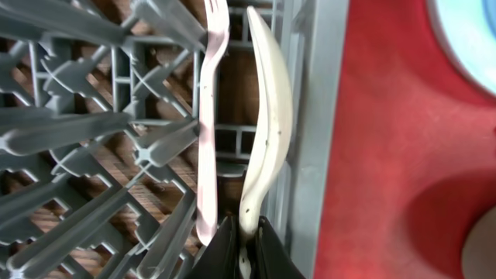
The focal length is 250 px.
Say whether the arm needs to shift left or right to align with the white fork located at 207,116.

Hmm, left.

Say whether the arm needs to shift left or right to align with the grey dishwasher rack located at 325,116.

Hmm, right.

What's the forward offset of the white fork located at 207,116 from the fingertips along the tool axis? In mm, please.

It's 61 millimeters.

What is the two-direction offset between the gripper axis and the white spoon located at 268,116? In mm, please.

It's 8 millimeters to the right and 42 millimeters up.

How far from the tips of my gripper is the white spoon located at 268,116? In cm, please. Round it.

Something like 4 centimeters.

